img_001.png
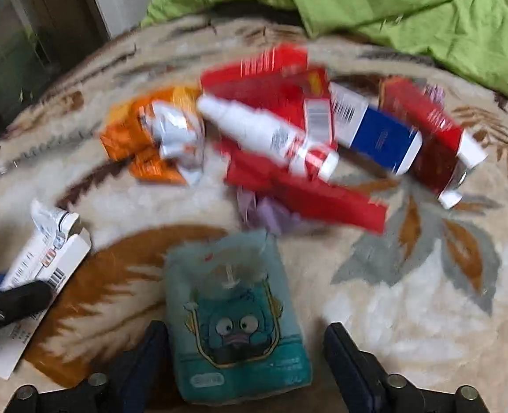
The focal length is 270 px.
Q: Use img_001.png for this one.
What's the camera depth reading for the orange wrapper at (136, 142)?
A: 167 millimeters
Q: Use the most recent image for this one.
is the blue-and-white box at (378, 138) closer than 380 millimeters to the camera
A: yes
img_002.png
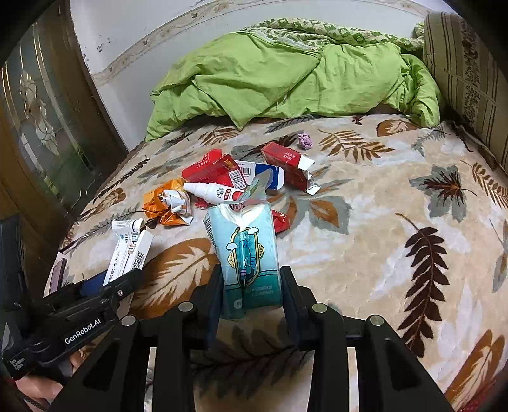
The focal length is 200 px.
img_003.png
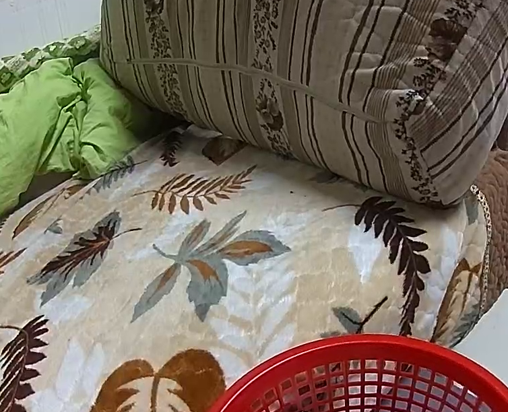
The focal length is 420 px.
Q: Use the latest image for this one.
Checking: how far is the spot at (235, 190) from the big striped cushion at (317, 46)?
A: 215 millimeters
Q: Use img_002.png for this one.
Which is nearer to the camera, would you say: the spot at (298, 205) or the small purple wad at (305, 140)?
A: the spot at (298, 205)
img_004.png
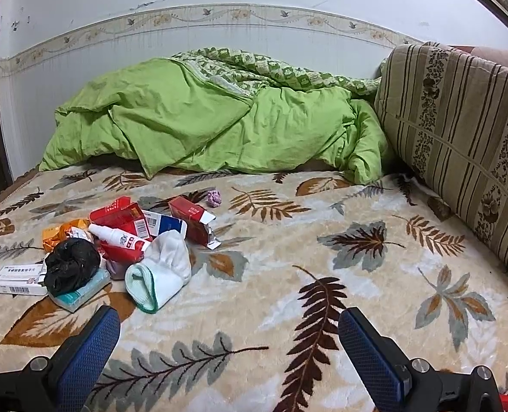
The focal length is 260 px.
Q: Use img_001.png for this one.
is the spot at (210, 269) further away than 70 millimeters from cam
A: yes
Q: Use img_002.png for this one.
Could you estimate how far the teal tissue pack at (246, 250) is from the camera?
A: 104 millimeters
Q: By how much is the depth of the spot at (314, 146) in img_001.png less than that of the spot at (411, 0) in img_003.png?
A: 181 millimeters
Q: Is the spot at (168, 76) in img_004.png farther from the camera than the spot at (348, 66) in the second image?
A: yes
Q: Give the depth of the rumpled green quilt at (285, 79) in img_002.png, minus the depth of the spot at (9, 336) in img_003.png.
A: 78 millimeters
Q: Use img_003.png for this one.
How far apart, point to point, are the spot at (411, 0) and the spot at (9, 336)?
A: 505 millimeters
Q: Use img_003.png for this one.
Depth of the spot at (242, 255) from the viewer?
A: 397 millimeters
